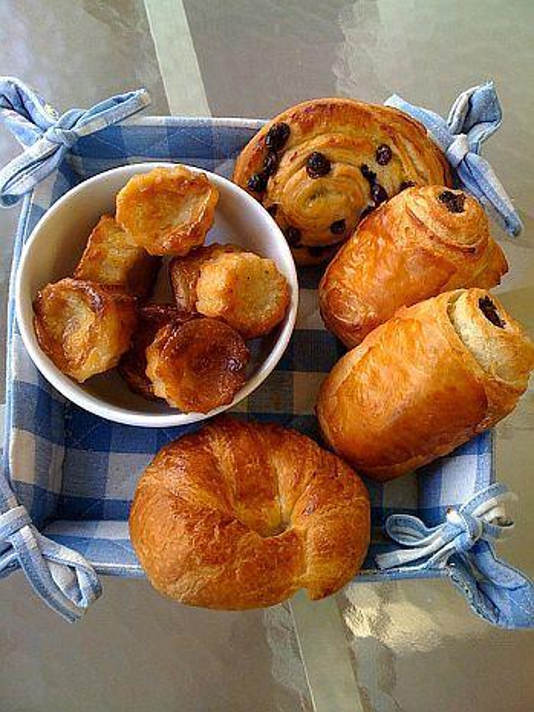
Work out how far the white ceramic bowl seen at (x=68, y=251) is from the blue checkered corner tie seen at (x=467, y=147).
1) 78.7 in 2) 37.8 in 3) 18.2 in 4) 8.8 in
4

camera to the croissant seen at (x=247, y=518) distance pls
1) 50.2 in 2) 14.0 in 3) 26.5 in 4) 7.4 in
3

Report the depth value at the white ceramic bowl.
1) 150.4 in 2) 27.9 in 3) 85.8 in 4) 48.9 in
2

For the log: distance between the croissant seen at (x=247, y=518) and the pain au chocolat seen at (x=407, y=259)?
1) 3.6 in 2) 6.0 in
2

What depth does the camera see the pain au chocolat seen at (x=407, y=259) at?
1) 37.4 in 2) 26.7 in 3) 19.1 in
2

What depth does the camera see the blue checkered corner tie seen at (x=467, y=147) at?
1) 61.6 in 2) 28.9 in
2

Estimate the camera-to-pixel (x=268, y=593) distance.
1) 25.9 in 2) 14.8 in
1

